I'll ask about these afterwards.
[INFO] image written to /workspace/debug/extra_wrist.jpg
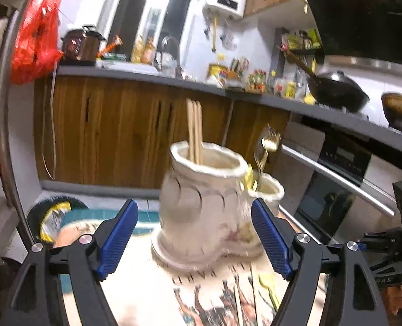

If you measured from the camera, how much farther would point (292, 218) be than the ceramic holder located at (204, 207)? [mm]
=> 408 mm
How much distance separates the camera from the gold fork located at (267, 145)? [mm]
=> 281 mm
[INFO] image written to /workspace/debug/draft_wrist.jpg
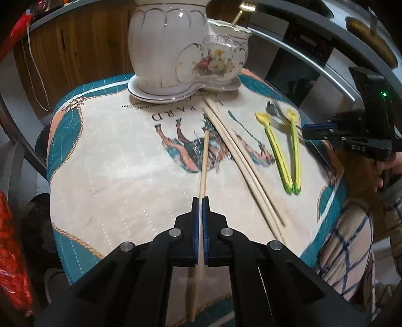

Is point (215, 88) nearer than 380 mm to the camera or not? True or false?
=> true
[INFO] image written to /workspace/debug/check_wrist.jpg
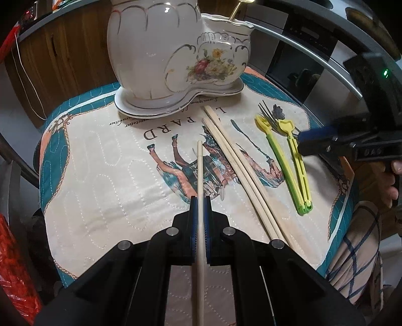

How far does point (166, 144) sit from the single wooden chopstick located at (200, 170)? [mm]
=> 47 mm
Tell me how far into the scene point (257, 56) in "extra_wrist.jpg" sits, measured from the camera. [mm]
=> 1320 mm
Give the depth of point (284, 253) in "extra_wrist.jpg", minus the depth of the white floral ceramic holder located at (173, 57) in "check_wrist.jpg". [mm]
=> -33 mm
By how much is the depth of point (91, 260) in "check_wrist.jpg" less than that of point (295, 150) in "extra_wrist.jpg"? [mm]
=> 562 mm
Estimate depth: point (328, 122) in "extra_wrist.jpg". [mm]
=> 529 mm
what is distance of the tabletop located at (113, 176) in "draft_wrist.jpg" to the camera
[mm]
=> 129 mm
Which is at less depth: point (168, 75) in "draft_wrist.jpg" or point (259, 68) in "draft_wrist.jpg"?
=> point (168, 75) in "draft_wrist.jpg"
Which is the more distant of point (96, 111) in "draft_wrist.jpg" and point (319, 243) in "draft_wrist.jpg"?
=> point (96, 111) in "draft_wrist.jpg"
